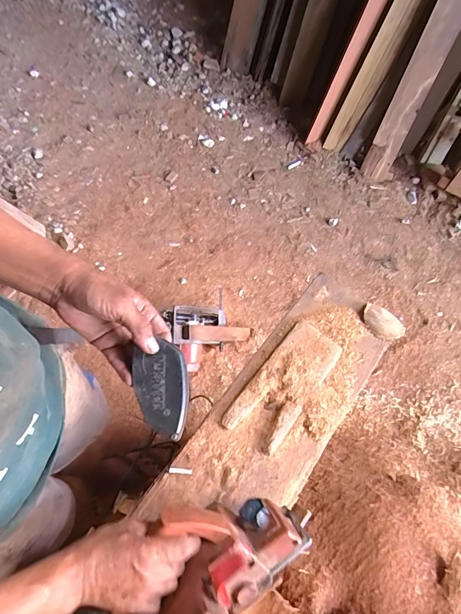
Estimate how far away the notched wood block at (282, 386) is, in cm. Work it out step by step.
Edges: (308, 323), (231, 430)
Physical span ≈ 25.0 cm
Span in pixels = √((308 - 231)² + (430 - 323)²) = 132 px
Focal length ≈ 370 px
Distance = focal length · physical span / span in pixels = 370 · 25.0 / 132 = 70.1 cm
